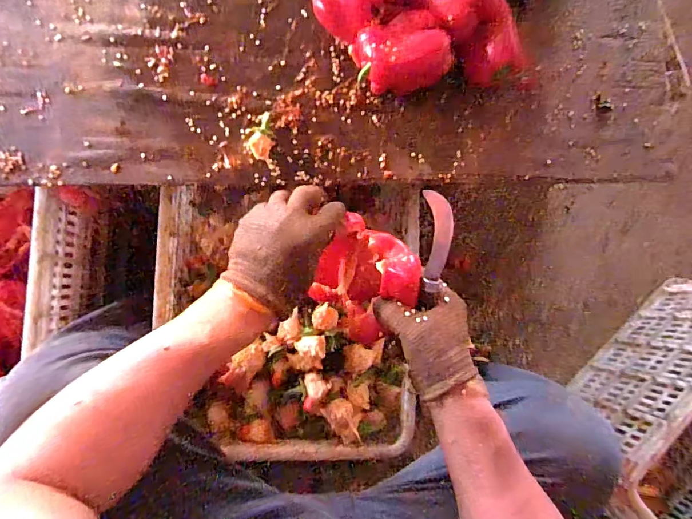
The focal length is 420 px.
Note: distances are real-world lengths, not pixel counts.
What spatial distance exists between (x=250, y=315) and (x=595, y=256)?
93.0 cm

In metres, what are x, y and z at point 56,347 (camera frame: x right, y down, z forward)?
(-0.292, 0.089, 0.428)

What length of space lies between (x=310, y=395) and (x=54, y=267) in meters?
0.409

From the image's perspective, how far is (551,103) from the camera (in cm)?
61.9

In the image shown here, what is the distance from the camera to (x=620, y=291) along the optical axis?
1016 millimetres

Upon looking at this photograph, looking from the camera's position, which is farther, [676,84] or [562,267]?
[562,267]

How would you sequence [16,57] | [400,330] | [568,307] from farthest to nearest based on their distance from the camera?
[568,307]
[16,57]
[400,330]

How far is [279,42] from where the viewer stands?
55.8 cm

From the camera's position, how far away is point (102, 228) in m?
0.743

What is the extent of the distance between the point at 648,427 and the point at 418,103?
650 millimetres

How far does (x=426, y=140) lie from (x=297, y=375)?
1.217ft

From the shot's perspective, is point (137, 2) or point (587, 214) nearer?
point (137, 2)

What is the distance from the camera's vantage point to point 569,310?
1000mm

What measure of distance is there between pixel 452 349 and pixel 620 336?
78.9 cm

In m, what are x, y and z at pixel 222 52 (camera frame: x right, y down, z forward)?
(-0.160, -0.268, 0.548)

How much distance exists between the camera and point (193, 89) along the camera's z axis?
1.771ft

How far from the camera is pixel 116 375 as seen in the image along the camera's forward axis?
34.2 centimetres

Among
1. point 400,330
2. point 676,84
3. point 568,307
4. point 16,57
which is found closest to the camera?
point 400,330

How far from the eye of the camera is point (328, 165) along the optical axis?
0.558 metres

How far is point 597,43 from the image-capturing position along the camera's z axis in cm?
66.2

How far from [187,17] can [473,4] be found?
360 mm

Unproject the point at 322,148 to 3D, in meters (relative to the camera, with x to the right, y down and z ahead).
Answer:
(-0.031, -0.145, 0.556)

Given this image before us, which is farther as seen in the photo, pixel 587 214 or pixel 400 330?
pixel 587 214
